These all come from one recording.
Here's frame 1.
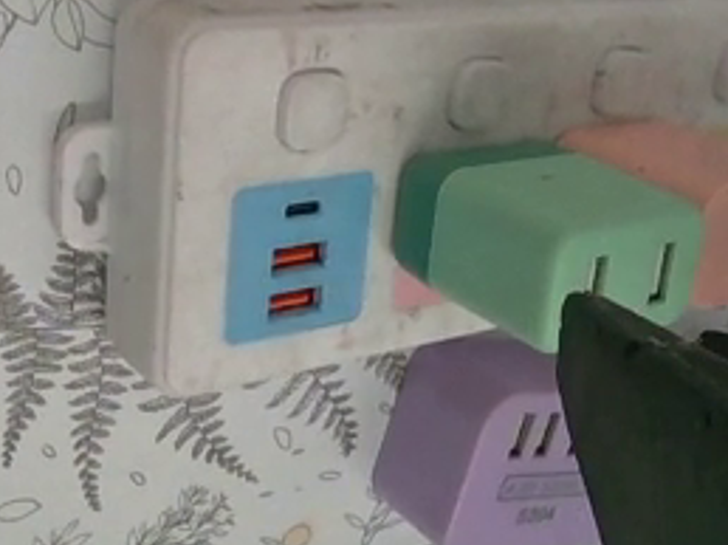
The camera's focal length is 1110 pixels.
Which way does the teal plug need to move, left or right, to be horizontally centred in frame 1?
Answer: Left.
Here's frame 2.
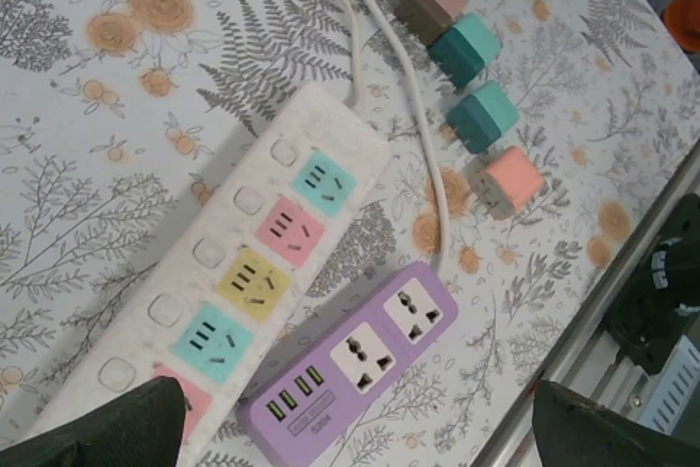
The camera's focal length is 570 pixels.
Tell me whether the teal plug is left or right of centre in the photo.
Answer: Right.
